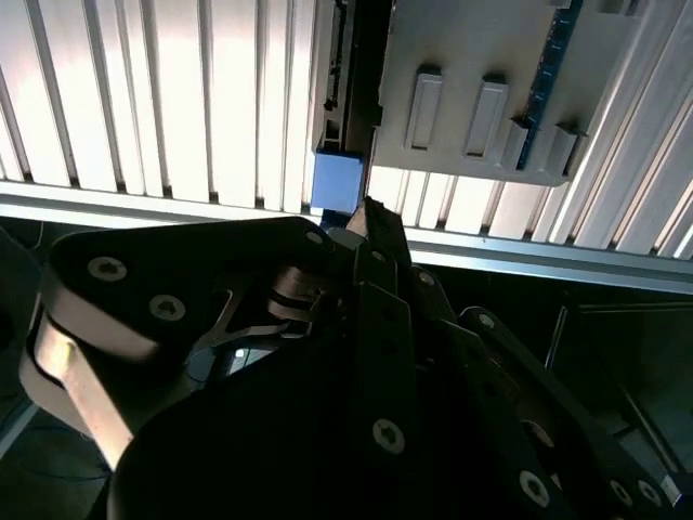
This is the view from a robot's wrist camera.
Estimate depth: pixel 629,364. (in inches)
53.6 in

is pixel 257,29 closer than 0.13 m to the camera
no

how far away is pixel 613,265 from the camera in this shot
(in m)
0.395 m

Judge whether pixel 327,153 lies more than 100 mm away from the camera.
yes

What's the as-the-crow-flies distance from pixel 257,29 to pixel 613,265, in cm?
36.6 cm

